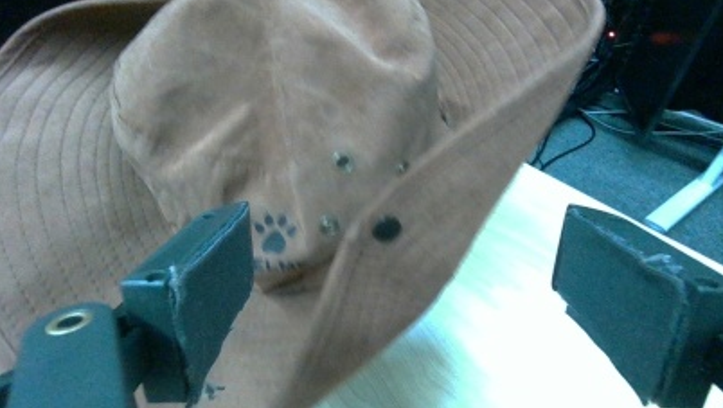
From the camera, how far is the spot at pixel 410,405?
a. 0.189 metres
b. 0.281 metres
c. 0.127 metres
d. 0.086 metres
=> b
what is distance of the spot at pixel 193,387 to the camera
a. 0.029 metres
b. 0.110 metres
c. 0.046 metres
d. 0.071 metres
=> d
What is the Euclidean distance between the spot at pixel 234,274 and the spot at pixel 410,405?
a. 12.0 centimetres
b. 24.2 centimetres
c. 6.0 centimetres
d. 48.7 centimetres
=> b
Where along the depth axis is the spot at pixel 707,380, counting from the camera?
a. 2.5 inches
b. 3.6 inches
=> a
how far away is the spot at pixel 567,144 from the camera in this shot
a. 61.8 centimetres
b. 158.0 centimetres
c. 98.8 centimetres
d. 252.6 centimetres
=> b
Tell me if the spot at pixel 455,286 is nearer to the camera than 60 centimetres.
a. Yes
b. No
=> a
